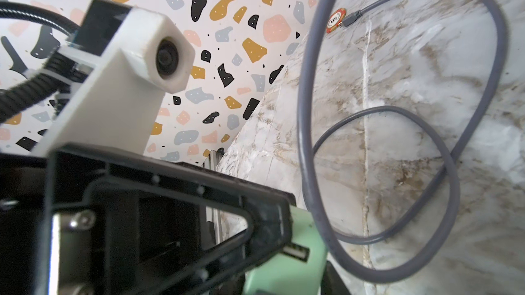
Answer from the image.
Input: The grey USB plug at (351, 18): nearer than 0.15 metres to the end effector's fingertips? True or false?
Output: False
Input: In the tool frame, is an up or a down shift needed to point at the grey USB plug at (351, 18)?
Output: Up
